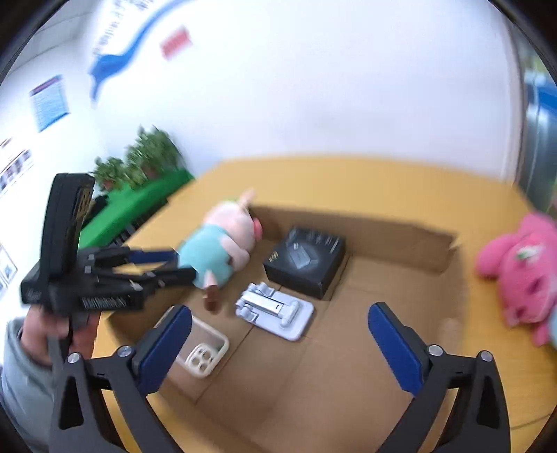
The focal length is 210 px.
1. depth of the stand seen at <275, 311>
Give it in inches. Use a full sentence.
Looking through the camera, the stand seen at <275, 311> is about 11.1 inches away.
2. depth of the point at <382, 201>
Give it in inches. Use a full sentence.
Looking through the camera, the point at <382, 201> is about 18.5 inches away.
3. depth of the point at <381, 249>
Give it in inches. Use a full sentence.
Looking through the camera, the point at <381, 249> is about 12.7 inches away.
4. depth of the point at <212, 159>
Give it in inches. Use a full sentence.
Looking through the camera, the point at <212, 159> is about 41.7 inches away.
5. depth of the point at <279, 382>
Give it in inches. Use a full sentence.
Looking through the camera, the point at <279, 382> is about 8.7 inches away.
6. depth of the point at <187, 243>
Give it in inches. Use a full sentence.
Looking through the camera, the point at <187, 243> is about 12.8 inches away.
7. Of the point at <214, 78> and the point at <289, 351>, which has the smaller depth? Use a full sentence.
Looking at the point at <214, 78> and the point at <289, 351>, what sits nearer the lens is the point at <289, 351>.
